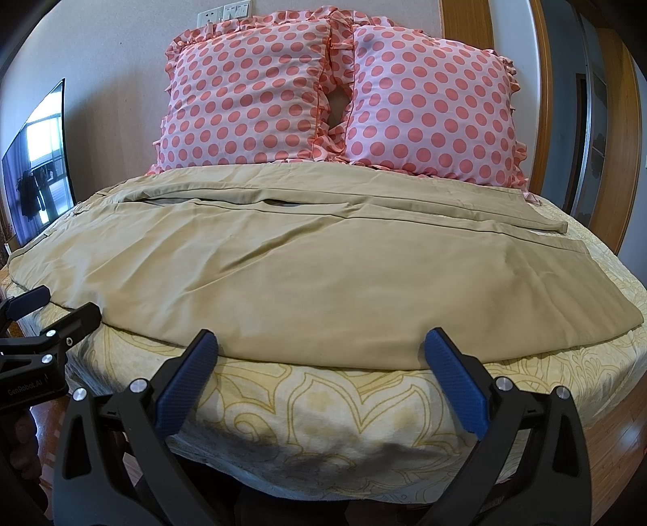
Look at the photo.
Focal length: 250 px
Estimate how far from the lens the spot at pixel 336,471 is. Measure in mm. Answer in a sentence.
The spot at pixel 336,471 is at a depth of 78 millimeters.

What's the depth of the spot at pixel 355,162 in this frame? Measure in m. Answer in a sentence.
The camera sees the spot at pixel 355,162 at a depth of 0.432 meters.

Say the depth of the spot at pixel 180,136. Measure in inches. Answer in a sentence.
Relative to the camera, the spot at pixel 180,136 sits at a depth of 17.7 inches.

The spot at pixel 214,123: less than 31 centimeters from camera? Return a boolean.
False

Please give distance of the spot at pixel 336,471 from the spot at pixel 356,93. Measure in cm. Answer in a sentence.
The actual distance between the spot at pixel 336,471 and the spot at pixel 356,93 is close to 57.3 centimeters.

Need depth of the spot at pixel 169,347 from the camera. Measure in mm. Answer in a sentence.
From the viewpoint of this photo, the spot at pixel 169,347 is 105 millimeters away.

